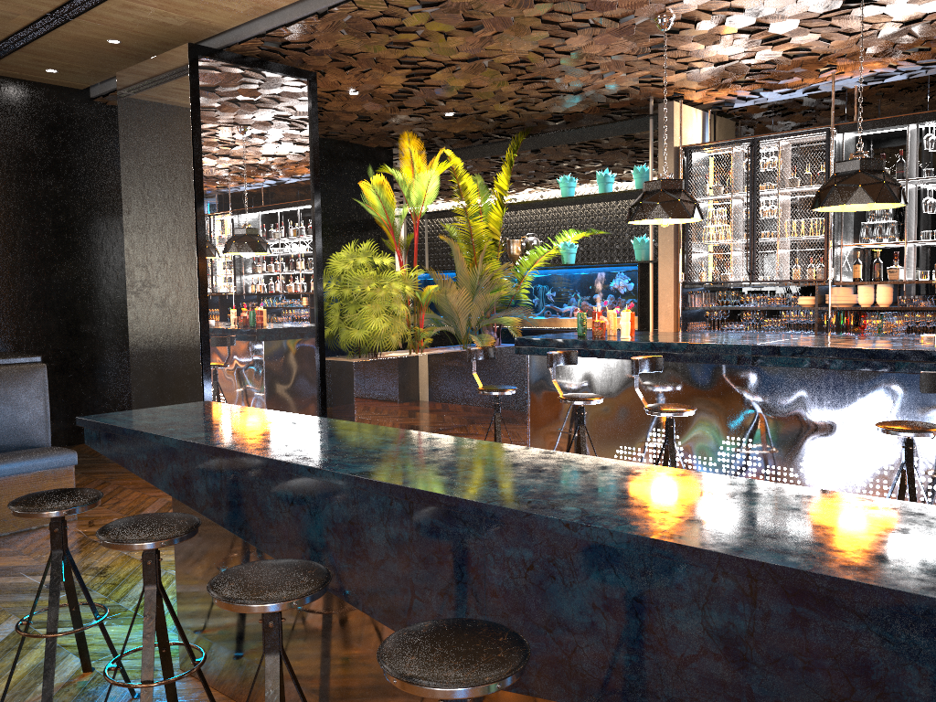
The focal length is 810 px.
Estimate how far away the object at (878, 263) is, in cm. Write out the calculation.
Edges: (878, 250), (878, 281)
True span ≈ 30.2 cm
Span in pixels = 281 - 250 = 31 px
Depth = focal length × true span / span in pixels = 810 × 30.2 / 31 = 789.1 cm
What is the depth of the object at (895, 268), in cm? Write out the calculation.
Edges: (895, 252), (897, 281)
True span ≈ 28.0 cm
Span in pixels = √((897 - 895)² + (281 - 252)²) = 29 px
Depth = focal length × true span / span in pixels = 810 × 28.0 / 29 = 782.1 cm
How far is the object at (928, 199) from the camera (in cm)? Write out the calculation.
Edges: (928, 184), (928, 214)
True span ≈ 27.6 cm
Span in pixels = 214 - 184 = 30 px
Depth = focal length × true span / span in pixels = 810 × 27.6 / 30 = 745.2 cm
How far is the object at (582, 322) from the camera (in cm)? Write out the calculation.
Edges: (581, 310), (582, 339)
True span ≈ 23.6 cm
Span in pixels = √((582 - 581)² + (339 - 310)²) = 29 px
Depth = focal length × true span / span in pixels = 810 × 23.6 / 29 = 659.2 cm
